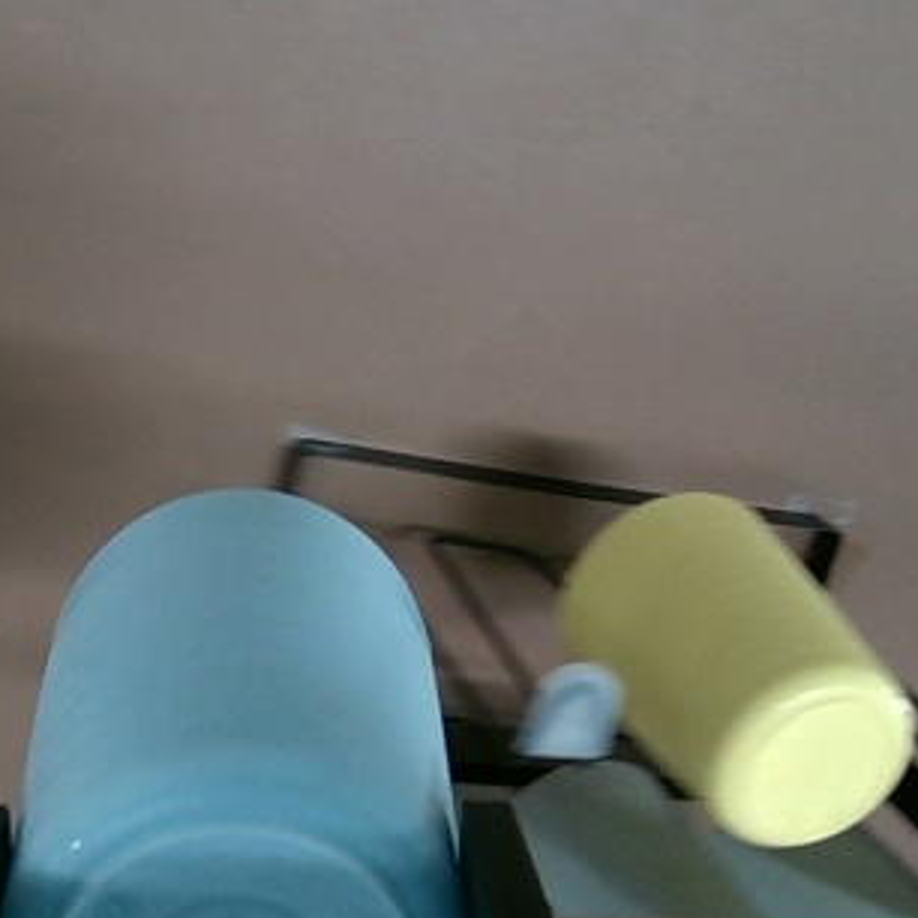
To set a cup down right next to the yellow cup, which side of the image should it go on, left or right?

Right.

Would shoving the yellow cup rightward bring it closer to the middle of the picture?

No.

